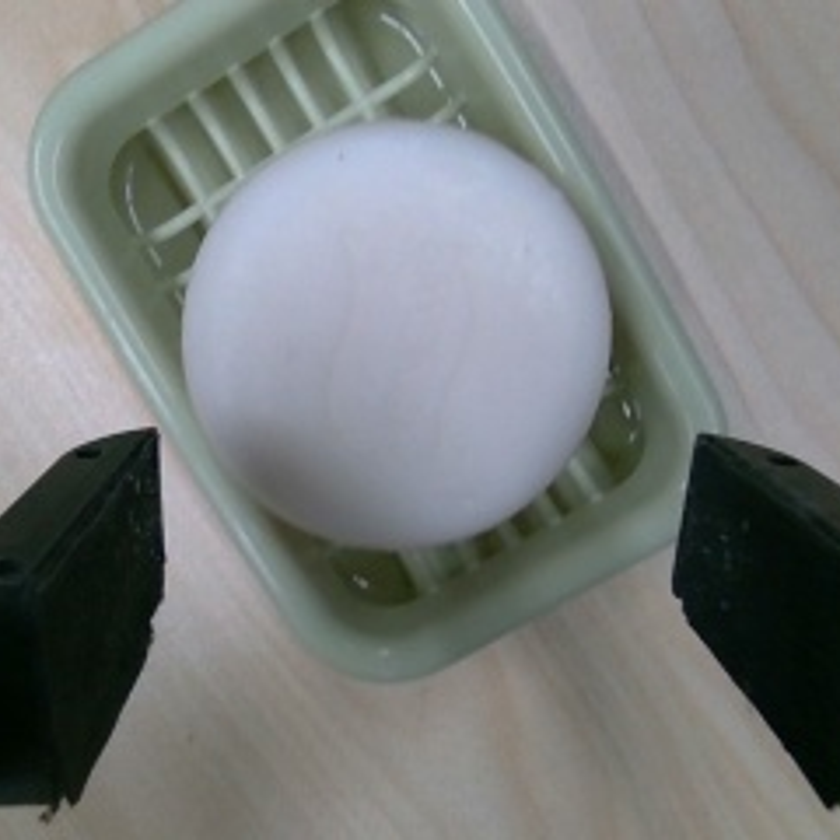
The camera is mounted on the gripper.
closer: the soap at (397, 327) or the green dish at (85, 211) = The soap
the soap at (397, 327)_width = 63 mm
